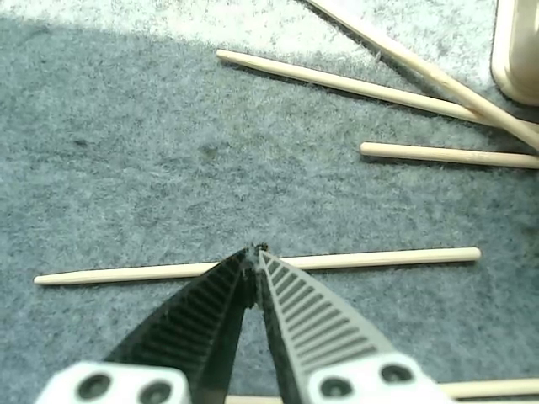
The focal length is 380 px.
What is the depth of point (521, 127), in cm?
15.9
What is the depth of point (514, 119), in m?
0.16
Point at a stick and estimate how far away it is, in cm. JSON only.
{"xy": [335, 261], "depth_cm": 16.2}
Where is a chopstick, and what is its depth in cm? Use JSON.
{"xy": [424, 103], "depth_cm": 16.9}
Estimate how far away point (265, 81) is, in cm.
18.1
